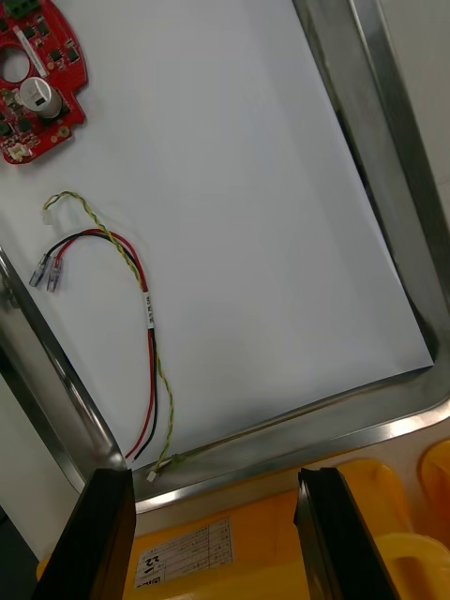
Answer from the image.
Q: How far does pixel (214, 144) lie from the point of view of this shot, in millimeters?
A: 204 millimeters.
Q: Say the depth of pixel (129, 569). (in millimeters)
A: 258 millimeters.
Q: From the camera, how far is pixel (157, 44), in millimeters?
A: 193 millimeters.
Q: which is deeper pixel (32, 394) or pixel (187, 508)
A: Pixel (187, 508).
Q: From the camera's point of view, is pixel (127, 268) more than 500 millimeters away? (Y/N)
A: N.
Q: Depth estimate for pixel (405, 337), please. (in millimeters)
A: 221 millimeters.
